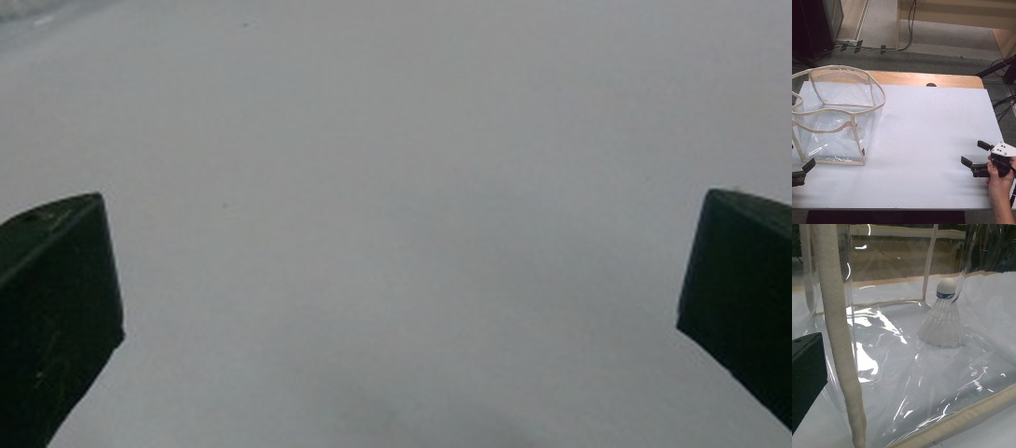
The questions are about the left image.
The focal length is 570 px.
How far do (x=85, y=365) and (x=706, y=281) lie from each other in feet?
0.296

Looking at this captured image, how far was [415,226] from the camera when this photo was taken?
189 millimetres

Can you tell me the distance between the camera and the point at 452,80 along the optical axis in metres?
0.251

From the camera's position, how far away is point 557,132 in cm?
21.9

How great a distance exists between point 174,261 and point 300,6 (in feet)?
0.625

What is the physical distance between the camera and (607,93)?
23.4 centimetres

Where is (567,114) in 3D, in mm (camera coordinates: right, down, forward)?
(66, -43, 226)

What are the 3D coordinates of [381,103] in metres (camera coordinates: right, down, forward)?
(-0.007, -0.051, 0.242)

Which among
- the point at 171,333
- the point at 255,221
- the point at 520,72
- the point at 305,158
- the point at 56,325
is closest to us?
the point at 56,325

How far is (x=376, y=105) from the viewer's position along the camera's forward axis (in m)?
0.242

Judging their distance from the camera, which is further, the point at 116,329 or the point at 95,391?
the point at 95,391

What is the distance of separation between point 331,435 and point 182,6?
290mm

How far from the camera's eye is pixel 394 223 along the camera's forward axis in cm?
19.1

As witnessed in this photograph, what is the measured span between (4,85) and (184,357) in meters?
0.223

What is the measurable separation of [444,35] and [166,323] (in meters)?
0.189

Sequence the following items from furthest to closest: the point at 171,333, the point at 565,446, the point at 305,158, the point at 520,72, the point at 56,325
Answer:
the point at 520,72
the point at 305,158
the point at 171,333
the point at 565,446
the point at 56,325

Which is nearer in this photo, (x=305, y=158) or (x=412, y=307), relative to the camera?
(x=412, y=307)

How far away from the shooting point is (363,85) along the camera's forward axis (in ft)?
0.832

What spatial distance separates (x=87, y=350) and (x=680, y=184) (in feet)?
0.597

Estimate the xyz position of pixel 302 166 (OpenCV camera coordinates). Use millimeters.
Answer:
(-36, -22, 216)

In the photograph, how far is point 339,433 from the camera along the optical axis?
0.463 feet

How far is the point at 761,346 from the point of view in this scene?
8.1 centimetres

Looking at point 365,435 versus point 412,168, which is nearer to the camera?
point 365,435
